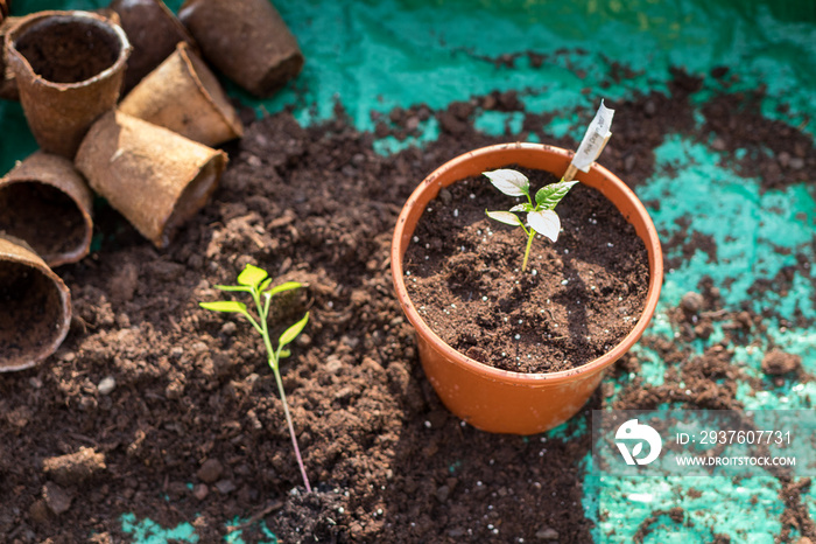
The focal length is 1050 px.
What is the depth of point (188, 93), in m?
0.638
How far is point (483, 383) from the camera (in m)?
0.555
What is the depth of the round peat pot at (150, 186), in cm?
60.9
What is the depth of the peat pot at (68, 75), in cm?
61.4
